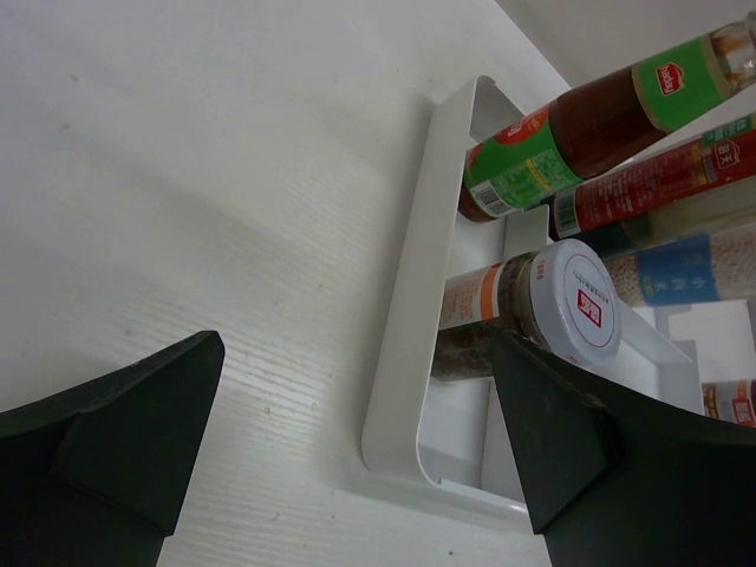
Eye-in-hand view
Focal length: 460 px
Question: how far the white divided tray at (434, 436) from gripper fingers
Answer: About 13.8 cm.

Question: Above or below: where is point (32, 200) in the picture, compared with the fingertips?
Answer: Above.

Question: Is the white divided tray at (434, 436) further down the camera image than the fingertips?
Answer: Yes.

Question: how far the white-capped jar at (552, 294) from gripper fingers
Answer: About 9.8 cm.

